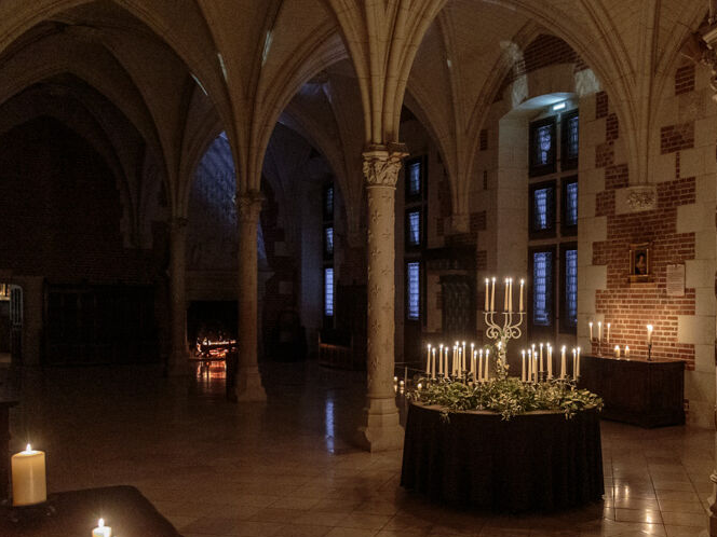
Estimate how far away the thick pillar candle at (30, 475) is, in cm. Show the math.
Opposite edges: (29, 444), (28, 506)
Actual size ≈ 21.3 cm
Size in pixels = sqrt((29 - 28)^2 + (506 - 444)^2) = 62 px
Focal length ≈ 700 px
Distance = focal length * actual size / size in pixels = 700 * 21.3 / 62 = 240.5 cm
